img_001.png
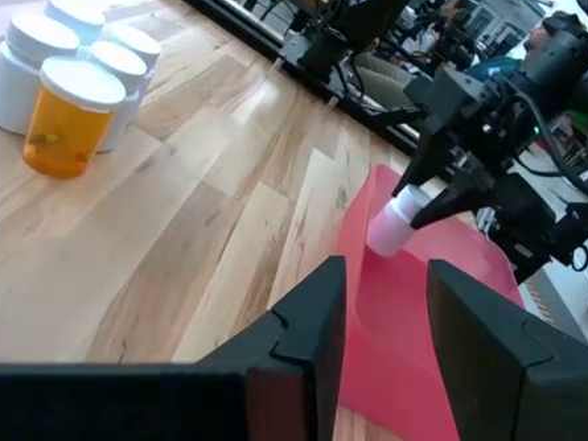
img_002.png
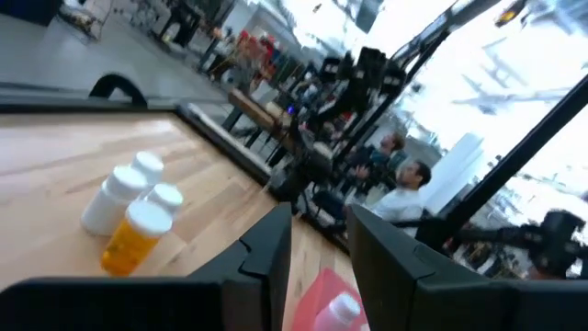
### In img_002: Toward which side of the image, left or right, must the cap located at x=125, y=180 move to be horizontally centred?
right

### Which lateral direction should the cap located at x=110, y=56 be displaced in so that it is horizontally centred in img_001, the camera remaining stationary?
right

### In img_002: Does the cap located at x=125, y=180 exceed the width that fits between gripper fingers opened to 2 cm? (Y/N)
Y

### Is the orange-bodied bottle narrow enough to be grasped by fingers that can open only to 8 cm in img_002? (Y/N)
Y

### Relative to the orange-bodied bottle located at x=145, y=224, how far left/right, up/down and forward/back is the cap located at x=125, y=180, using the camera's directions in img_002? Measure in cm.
3.4 cm left; 4.1 cm up; 2.5 cm forward

